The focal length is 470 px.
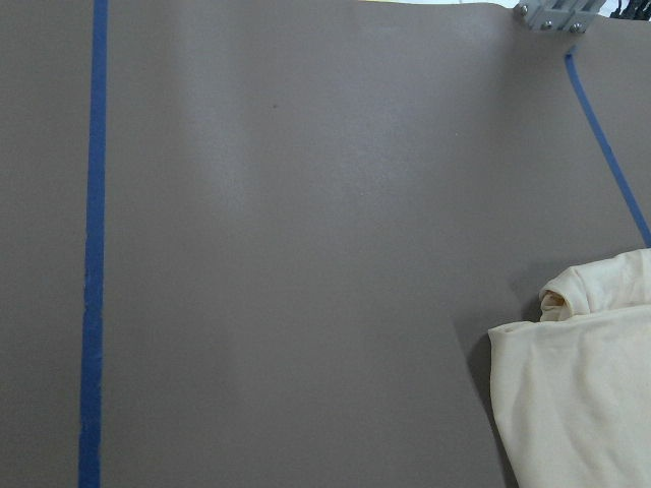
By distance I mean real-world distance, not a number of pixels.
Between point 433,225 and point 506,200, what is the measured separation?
2.60 inches

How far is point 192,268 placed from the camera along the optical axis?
0.283 metres

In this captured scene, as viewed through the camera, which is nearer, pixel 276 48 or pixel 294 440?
pixel 294 440

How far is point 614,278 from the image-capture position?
32.8 centimetres

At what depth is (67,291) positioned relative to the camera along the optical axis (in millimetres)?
263

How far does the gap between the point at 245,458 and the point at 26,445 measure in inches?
4.18

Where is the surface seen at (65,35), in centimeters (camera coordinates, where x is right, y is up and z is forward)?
(-18.4, 15.0, 33.2)

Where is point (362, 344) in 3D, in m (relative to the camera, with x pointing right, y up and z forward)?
(0.022, -0.059, 0.285)

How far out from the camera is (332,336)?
283 mm

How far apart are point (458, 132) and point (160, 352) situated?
0.880 feet

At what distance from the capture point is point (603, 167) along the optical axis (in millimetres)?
389

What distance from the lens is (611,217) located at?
0.370 m

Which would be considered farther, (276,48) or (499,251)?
(276,48)

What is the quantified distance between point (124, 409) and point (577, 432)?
26.4 centimetres

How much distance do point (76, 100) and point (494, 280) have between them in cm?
30.6

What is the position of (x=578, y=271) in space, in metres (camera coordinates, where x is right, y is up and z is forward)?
(0.169, -0.017, 0.317)

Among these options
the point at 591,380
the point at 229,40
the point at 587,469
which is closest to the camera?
the point at 587,469

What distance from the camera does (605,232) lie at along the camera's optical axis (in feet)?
1.190

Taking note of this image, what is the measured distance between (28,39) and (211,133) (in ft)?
0.468

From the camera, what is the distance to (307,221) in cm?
31.2

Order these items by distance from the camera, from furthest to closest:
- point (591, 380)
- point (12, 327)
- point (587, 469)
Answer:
1. point (591, 380)
2. point (587, 469)
3. point (12, 327)

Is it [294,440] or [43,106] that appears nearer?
[294,440]

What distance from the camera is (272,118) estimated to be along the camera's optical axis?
34.0 cm
